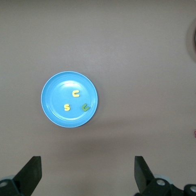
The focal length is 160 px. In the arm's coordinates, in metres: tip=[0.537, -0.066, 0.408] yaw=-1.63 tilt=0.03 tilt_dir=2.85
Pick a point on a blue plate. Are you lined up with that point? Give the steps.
Blue plate: pixel (58, 92)
Where the gripper would land: (96, 104)
Offset right in the picture ≈ -0.135 m
Offset up in the picture ≈ 0.046 m
Picture right, in the arm's axes = (cos(yaw), sin(yaw)) = (cos(-1.63), sin(-1.63)) = (-0.059, -0.998)
Picture up, in the arm's axes = (-sin(yaw), cos(yaw)) = (0.998, -0.059)
Move = offset right × picture right + offset up × picture up = -0.135 × (-0.059, -0.998) + 0.046 × (0.998, -0.059) = (0.054, 0.132) m
Target = tip + move = (0.537, -0.066) + (0.054, 0.132) = (0.591, 0.066) m
Distance to move = √(0.054² + 0.132²) = 0.143 m
Lined up (within 0.02 m)? 0.143 ≥ 0.02, so no
